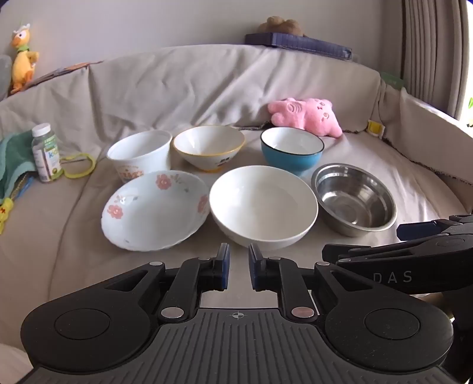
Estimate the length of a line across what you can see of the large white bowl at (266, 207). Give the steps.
Actual span ≈ 15.6 cm
Opposite edges: (209, 196), (315, 219)
Span in pixels = √((315 - 209)² + (219 - 196)²) = 108 px
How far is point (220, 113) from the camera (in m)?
0.652
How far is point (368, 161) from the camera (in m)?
0.549
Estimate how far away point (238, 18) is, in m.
0.686
